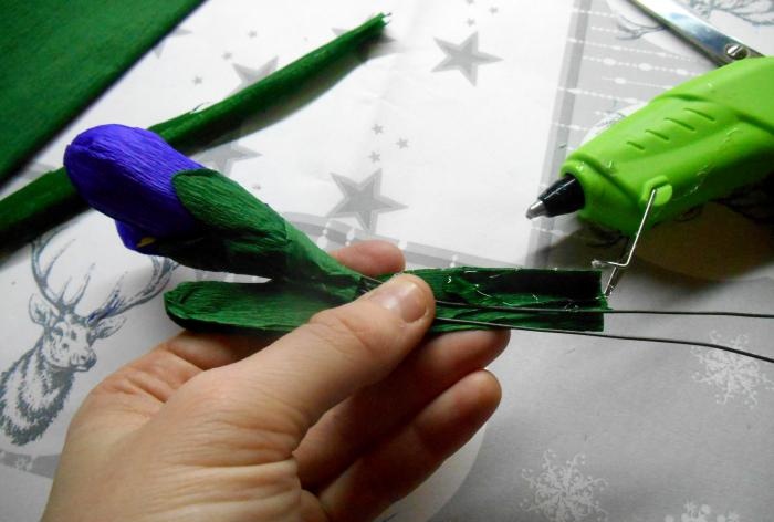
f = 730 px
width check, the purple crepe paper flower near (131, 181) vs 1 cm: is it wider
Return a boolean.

true

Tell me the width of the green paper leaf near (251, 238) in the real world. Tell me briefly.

Somewhere near 2.3 cm.

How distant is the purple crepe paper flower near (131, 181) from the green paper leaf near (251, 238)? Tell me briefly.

Around 3.8 cm, point to point.

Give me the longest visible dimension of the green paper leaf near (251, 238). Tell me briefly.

That's around 6.4 cm.

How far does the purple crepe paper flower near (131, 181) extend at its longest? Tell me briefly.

Estimated 4.4 cm.

